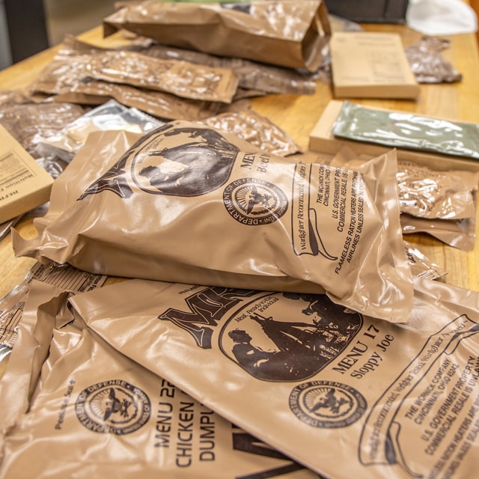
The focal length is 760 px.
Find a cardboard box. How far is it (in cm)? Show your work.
Position in the image: (370, 66)
Edges: (330, 50), (418, 84)
Apparent span = √((418 − 330)² + (84 − 50)²) = 94 px
Actual span ≈ 13.5 cm
Distance = focal length × actual span / apparent span = 760 × 13.5 / 94 = 109.1 cm
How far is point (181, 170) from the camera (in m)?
0.708
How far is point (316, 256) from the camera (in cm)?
67.2
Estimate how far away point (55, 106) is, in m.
0.957
